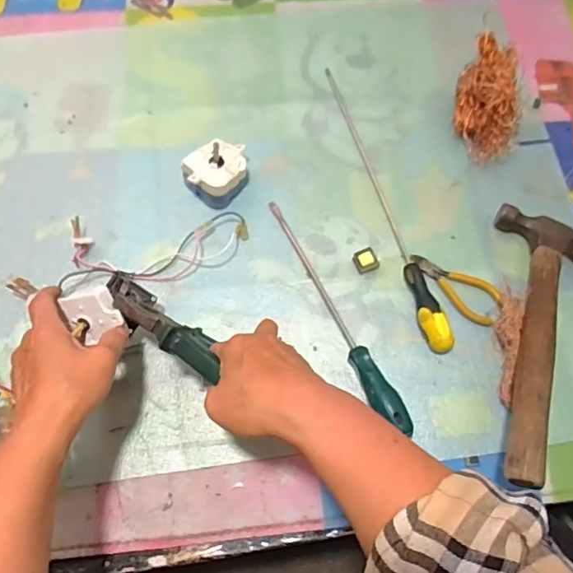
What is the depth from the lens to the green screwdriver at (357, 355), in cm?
53.9
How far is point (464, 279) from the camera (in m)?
0.549
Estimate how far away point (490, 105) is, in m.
0.592
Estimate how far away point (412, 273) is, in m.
0.580
